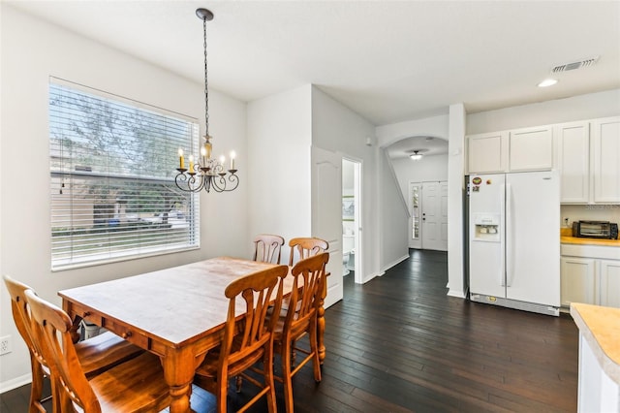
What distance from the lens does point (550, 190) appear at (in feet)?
10.5

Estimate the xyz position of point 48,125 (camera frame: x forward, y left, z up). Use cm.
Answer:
(212, 205, 64)

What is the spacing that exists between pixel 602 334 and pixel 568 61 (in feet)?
10.1

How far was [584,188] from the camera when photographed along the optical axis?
3398 millimetres

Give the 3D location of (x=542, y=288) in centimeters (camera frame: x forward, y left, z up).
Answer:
(327, -282, -99)

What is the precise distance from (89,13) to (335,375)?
3.34 m

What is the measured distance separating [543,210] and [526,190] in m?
0.30

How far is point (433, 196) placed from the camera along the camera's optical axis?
7.73m

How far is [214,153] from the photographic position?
11.0ft

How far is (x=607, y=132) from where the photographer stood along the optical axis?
3.24 meters

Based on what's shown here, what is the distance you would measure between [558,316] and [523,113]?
9.11ft

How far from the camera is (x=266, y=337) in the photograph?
1.59m

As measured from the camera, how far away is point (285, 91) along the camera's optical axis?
11.4 ft

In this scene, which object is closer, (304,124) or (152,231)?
(152,231)

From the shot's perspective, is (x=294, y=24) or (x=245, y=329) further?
(x=294, y=24)

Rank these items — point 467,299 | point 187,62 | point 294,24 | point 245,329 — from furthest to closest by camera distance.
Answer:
point 467,299 > point 187,62 > point 294,24 > point 245,329

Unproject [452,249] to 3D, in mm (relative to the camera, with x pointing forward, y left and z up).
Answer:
(3959, -2094, -632)

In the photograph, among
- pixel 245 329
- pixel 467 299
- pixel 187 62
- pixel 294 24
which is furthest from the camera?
pixel 467 299

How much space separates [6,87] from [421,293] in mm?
4874

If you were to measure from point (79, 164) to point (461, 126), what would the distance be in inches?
177

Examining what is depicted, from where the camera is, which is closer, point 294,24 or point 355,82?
point 294,24

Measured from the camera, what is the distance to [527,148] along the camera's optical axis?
3.67 meters

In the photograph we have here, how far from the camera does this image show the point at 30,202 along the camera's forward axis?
6.68 ft
